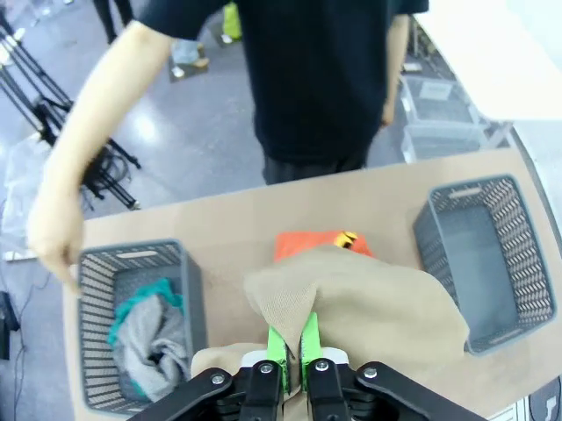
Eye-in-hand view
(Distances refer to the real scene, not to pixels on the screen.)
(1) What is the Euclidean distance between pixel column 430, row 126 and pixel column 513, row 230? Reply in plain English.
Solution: Roughly 3.9 ft in a straight line.
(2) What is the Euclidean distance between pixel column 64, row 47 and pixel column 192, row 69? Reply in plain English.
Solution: Roughly 5.5 ft in a straight line.
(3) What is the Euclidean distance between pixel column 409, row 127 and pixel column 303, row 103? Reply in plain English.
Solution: Roughly 3.9 ft in a straight line.
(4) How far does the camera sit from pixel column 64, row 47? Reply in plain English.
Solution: The camera is 7.3 ft from pixel column 64, row 47.
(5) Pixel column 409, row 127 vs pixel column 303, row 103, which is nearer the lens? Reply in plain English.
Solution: Pixel column 303, row 103 is the nearer one.
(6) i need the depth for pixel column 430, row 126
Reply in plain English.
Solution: 5.0 ft or so.
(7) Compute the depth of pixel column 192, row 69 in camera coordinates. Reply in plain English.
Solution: Close to 6.5 ft.
